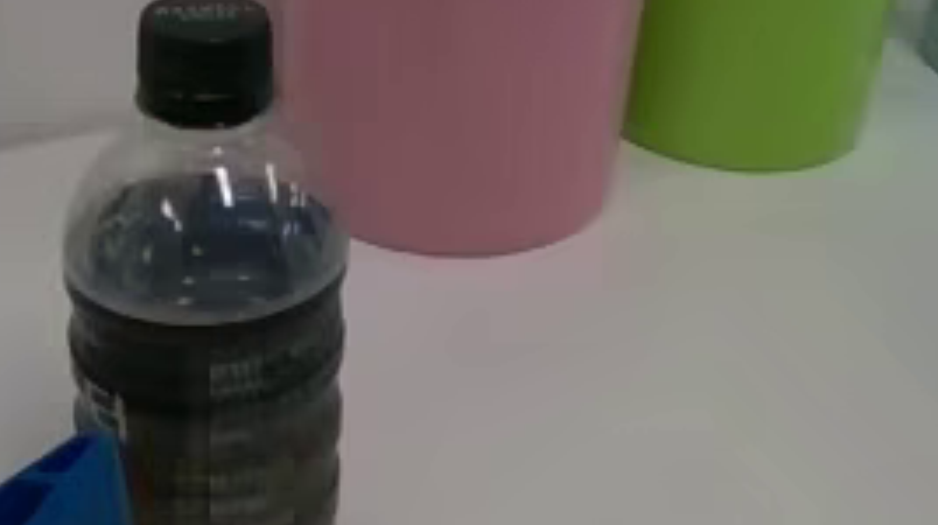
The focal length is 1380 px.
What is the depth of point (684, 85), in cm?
64.9
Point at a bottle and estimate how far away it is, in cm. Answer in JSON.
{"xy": [211, 351], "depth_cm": 32.4}
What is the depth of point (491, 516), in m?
0.433
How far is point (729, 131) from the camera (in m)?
0.656
